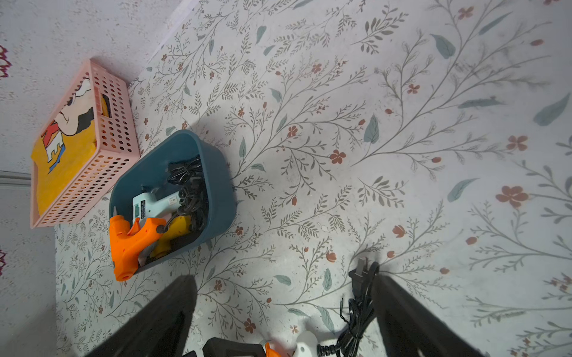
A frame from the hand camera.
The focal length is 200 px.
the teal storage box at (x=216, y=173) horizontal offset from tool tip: 4 inches to the left
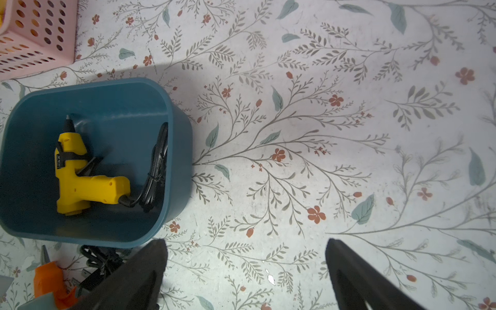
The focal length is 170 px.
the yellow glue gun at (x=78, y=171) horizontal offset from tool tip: 9 inches to the left
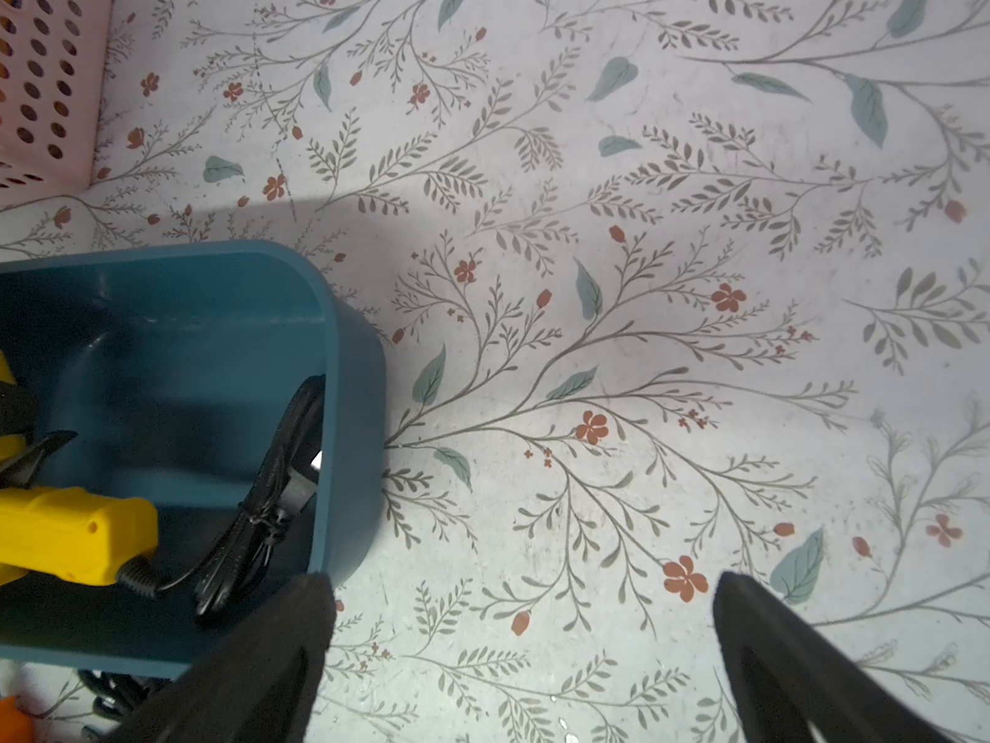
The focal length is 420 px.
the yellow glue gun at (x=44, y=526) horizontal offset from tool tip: 9 inches to the left
